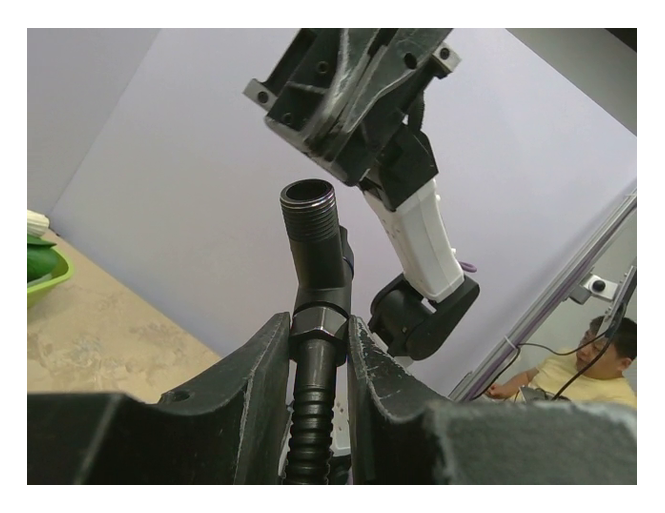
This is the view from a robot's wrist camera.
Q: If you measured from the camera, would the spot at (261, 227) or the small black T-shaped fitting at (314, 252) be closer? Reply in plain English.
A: The closer one is the small black T-shaped fitting at (314, 252).
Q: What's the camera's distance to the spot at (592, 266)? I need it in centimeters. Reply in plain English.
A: About 78.5cm from the camera.
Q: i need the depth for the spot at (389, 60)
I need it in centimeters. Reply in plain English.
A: Around 16.7cm.
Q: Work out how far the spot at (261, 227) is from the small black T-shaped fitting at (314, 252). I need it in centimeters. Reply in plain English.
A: Approximately 72.3cm.
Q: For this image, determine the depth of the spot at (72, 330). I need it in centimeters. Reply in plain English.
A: 62.2cm, roughly.
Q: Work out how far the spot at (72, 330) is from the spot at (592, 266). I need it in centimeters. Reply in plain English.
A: Roughly 101.3cm in a straight line.
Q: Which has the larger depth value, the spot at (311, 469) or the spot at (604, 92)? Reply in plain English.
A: The spot at (604, 92) is deeper.
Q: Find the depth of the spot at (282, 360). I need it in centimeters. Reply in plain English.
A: Its depth is about 11.4cm.
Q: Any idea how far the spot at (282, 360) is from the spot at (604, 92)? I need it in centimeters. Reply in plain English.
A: The distance is about 282.2cm.
